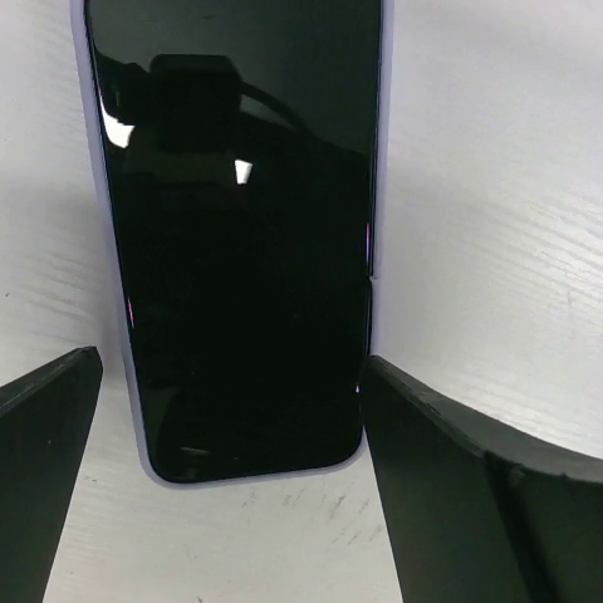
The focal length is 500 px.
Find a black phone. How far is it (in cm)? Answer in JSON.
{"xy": [234, 112], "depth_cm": 13.1}
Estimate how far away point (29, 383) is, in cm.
11.3
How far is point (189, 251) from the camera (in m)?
0.144
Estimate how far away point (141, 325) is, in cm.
15.2
